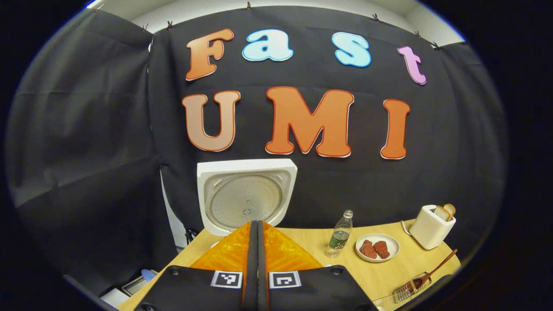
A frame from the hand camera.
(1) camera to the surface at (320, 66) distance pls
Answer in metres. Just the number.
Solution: 0.624
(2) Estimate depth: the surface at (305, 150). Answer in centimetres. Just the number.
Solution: 68.0
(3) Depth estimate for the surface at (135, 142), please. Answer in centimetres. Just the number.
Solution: 64.1
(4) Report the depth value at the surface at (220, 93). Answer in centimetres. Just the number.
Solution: 69.5
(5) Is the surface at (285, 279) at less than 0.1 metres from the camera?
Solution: yep
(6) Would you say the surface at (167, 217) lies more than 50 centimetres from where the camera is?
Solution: yep
